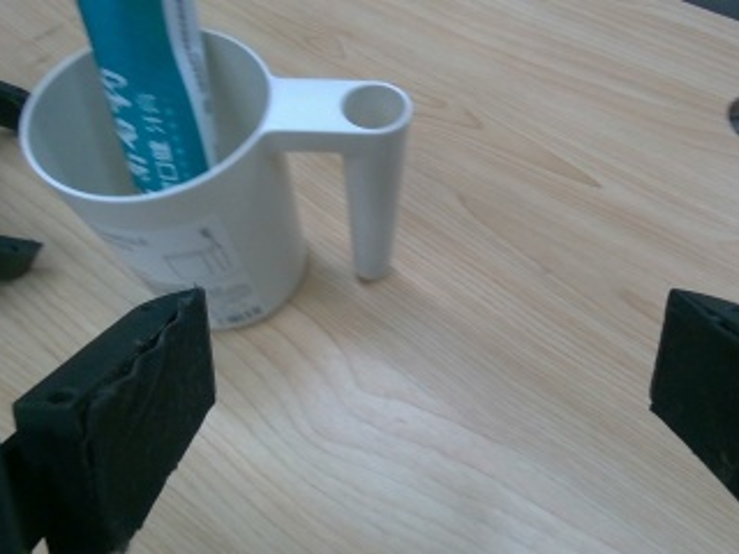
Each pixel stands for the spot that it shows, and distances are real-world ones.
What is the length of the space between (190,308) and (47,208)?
22.9 cm

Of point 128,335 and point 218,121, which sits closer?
point 128,335

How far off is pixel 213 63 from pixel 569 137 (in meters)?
0.193

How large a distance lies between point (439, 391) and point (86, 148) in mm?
161

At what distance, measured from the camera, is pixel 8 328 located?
226 mm

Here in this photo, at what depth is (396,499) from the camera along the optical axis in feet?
0.620

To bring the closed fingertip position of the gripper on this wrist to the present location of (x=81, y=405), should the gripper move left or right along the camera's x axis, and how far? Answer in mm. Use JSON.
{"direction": "left", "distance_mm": 47}

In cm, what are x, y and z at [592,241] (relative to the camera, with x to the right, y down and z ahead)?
(11.0, -1.8, 24.3)

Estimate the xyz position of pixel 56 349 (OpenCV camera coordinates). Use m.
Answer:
(-0.135, 0.031, 0.221)

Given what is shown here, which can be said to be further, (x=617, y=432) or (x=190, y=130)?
(x=617, y=432)

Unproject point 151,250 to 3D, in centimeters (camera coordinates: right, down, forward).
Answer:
(-6.8, -0.8, 16.0)

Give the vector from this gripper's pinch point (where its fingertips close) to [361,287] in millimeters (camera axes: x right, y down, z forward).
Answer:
(-17, -2, 121)

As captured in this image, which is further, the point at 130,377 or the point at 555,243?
the point at 555,243

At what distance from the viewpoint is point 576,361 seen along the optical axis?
0.700 feet

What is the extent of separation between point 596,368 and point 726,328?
0.498 feet

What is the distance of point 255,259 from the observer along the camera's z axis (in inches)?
7.26

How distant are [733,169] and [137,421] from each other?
1.021 feet

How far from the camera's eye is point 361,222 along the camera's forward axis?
0.631 ft

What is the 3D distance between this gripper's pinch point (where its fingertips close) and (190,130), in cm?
10.4

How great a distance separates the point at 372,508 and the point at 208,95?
0.521ft

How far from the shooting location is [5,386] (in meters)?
0.213

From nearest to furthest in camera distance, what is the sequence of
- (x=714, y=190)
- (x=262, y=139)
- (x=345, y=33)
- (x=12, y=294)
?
(x=262, y=139), (x=12, y=294), (x=714, y=190), (x=345, y=33)

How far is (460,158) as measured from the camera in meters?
0.271

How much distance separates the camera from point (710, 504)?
185 mm

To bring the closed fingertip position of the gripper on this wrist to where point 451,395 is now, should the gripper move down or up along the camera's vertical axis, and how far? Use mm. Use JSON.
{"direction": "down", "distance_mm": 43}

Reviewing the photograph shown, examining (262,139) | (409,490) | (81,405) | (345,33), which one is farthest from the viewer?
(345,33)

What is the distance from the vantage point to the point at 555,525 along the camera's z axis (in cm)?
18.3
